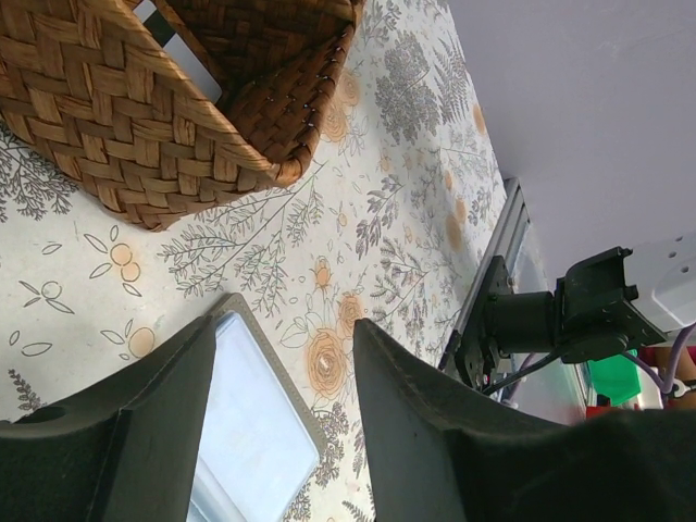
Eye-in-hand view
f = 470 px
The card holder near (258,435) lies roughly 92 millimetres from the fingertips.
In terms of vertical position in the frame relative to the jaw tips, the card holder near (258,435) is further down.
